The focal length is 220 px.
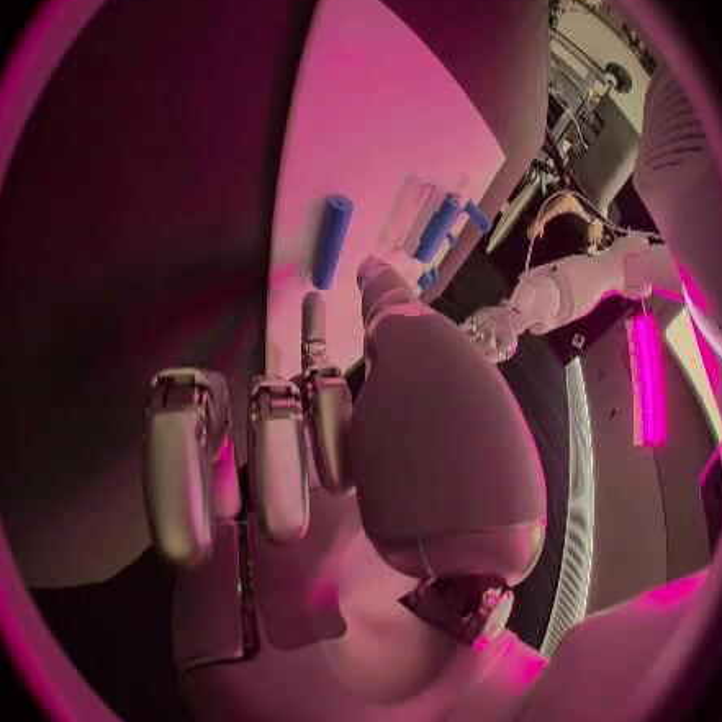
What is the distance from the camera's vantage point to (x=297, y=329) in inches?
7.13

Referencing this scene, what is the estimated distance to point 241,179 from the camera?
0.07 metres

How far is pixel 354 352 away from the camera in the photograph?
1.262 ft

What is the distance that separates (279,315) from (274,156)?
8.8 centimetres

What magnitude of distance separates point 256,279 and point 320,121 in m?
0.08

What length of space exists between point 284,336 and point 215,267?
8.3 centimetres

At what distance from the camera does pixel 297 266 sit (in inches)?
5.12

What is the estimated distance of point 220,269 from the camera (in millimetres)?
95

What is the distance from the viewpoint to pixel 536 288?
366 millimetres

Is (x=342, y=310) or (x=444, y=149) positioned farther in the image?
(x=342, y=310)

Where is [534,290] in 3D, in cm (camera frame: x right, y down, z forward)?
(36.5, -11.6, 36.9)

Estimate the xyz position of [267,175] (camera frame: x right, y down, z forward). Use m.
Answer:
(-0.043, -0.067, 0.081)

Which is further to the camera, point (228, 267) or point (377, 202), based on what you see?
point (377, 202)

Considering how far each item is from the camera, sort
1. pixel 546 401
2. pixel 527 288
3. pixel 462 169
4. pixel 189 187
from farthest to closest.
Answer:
pixel 546 401, pixel 527 288, pixel 462 169, pixel 189 187

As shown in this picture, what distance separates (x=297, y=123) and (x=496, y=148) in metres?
0.31

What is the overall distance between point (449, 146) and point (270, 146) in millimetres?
160

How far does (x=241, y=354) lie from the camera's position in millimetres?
150

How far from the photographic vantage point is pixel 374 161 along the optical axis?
0.11 m

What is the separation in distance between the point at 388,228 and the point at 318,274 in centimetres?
8.5

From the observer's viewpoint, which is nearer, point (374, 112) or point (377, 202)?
point (374, 112)

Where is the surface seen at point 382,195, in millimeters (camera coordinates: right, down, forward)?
(16, -96, 142)

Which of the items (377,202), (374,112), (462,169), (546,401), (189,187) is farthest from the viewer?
(546,401)

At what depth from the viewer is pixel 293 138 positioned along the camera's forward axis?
72 mm
